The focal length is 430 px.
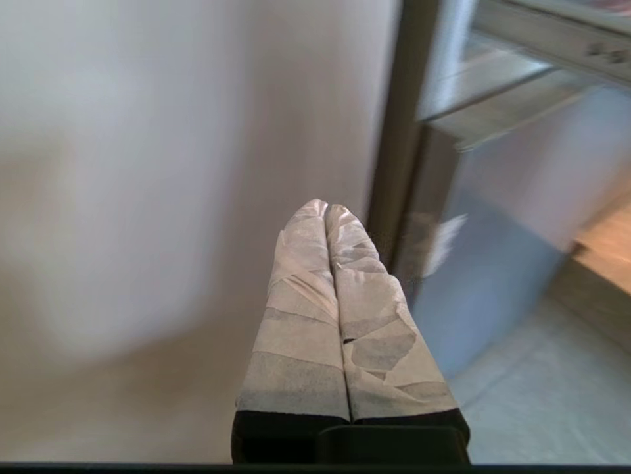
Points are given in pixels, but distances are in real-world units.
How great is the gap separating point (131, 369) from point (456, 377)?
0.904 meters

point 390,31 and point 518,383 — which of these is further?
point 518,383

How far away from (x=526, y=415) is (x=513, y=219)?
2.142ft

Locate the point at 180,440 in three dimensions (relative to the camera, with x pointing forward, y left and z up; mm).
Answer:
(565, 184, -275)

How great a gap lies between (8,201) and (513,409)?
3.730 feet

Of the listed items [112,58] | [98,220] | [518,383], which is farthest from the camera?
[518,383]

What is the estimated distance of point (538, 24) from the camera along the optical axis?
407mm

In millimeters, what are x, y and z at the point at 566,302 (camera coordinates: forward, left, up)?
(1288, -719, -189)

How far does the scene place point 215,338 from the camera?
47.8 cm

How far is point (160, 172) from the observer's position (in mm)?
315

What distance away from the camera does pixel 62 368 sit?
1.179 feet

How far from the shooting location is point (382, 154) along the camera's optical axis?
1.646ft

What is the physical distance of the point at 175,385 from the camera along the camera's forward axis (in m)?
0.481

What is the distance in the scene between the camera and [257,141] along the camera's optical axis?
14.17 inches

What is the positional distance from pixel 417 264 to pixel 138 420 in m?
0.381

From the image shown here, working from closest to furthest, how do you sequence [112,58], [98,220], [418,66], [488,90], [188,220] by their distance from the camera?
1. [112,58]
2. [98,220]
3. [188,220]
4. [418,66]
5. [488,90]

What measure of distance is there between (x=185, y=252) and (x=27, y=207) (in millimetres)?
135

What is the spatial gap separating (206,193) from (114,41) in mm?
137

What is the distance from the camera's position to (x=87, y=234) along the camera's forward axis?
0.992ft

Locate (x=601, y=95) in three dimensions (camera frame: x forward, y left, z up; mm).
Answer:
(579, -366, 182)

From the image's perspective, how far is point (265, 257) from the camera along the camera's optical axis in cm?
45.4

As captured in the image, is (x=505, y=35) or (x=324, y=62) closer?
(x=324, y=62)

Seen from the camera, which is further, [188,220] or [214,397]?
[214,397]
